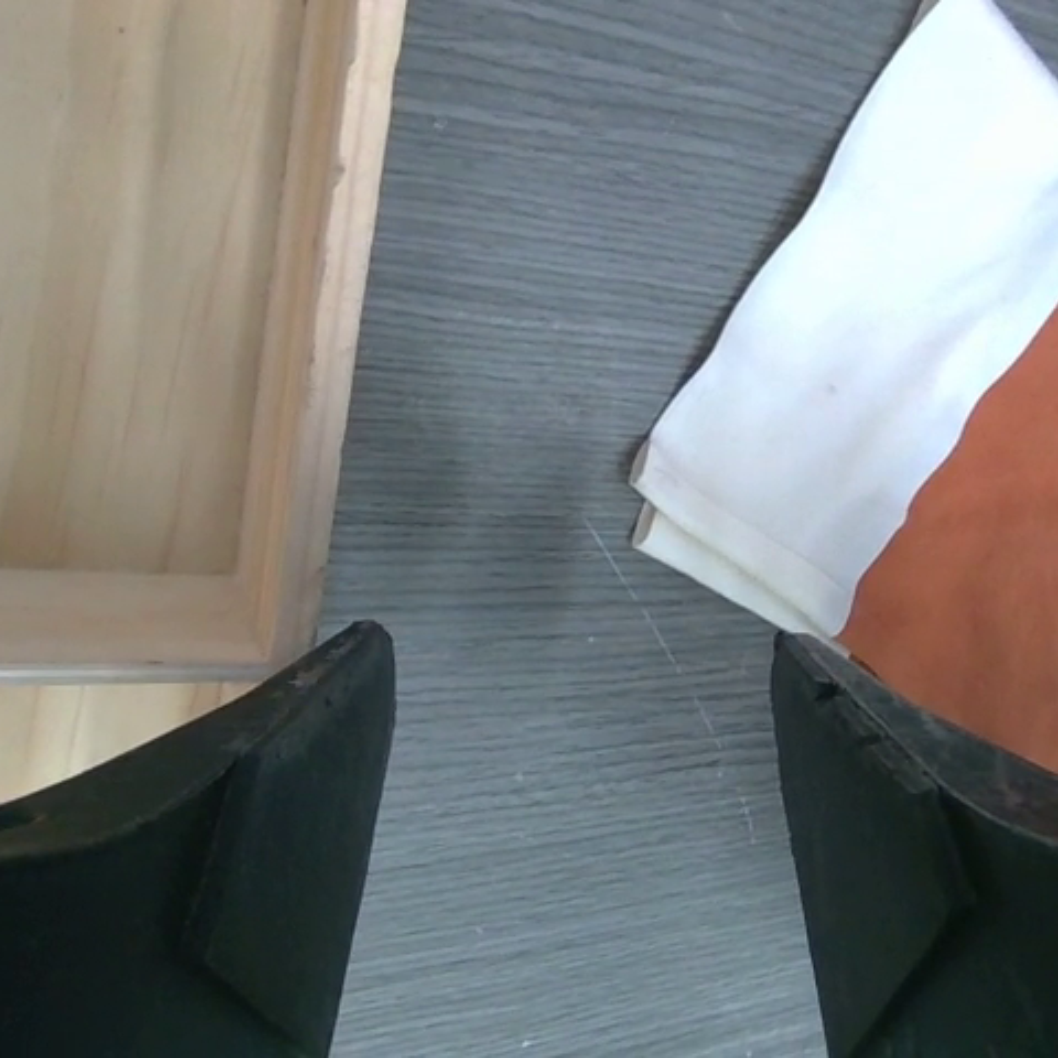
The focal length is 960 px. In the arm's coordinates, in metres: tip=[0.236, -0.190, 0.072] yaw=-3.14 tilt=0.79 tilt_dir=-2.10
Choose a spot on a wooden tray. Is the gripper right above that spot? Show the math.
Wooden tray: at (20, 199)
Where the gripper would land: (454, 567)
Offset right in the image ≈ -0.072 m
Offset up in the image ≈ 0.069 m
Image right, in the arm's axes = (cos(yaw), sin(yaw)) = (cos(-3.14), sin(-3.14)) = (-1.000, -0.002)
Image up, in the arm's axes = (-sin(yaw), cos(yaw)) = (0.002, -1.000)
Move = offset right × image right + offset up × image up = -0.072 × (-1.000, -0.002) + 0.069 × (0.002, -1.000) = (0.072, -0.069) m
Goal = tip + move = (0.236, -0.190) + (0.072, -0.069) = (0.308, -0.259) m
Length of the move = √(0.072² + (-0.069)²) = 0.100 m
Lined up (within 0.02 m)? 0.100 ≥ 0.02, so no
